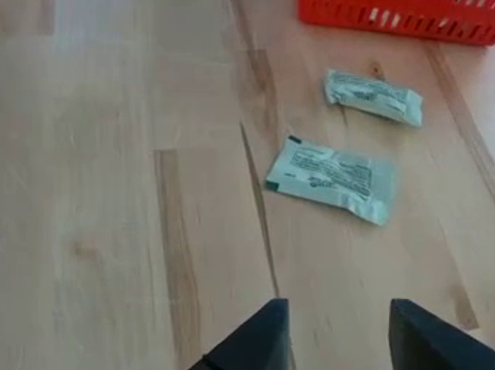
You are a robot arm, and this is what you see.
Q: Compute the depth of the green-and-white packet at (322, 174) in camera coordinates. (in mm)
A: 228 millimeters, roughly.
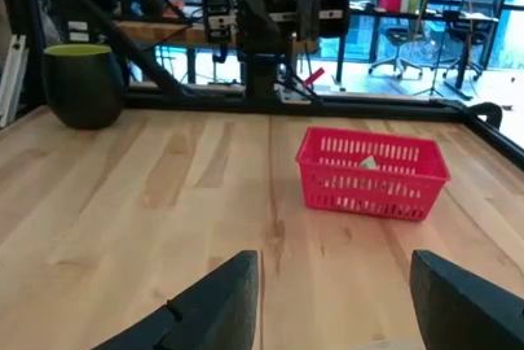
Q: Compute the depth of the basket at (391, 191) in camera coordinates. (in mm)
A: 412 millimeters, roughly.
